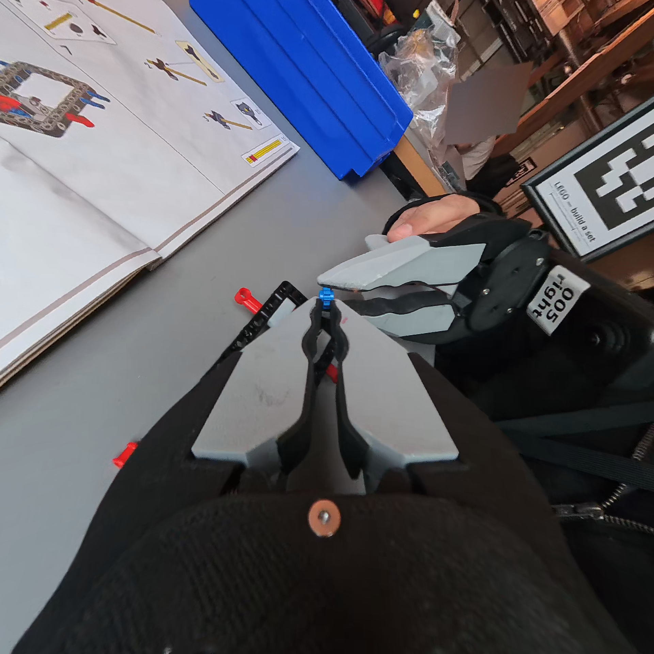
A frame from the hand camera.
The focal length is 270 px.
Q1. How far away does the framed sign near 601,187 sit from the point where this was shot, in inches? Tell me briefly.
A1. Measured from the camera, the framed sign near 601,187 is 23.6 in away.

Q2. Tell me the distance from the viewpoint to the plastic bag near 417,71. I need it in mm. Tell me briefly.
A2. The camera is separated from the plastic bag near 417,71 by 548 mm.

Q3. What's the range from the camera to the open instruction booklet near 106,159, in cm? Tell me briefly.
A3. The depth of the open instruction booklet near 106,159 is 15.6 cm.

